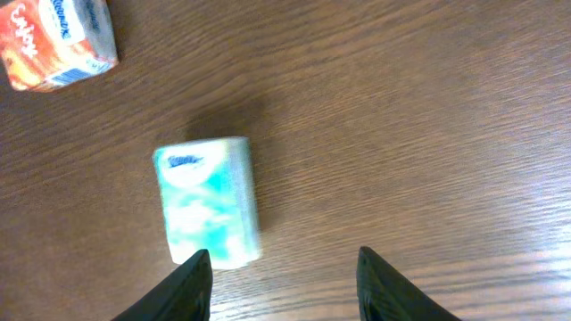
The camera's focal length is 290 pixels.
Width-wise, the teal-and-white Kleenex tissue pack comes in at 0.055 m.
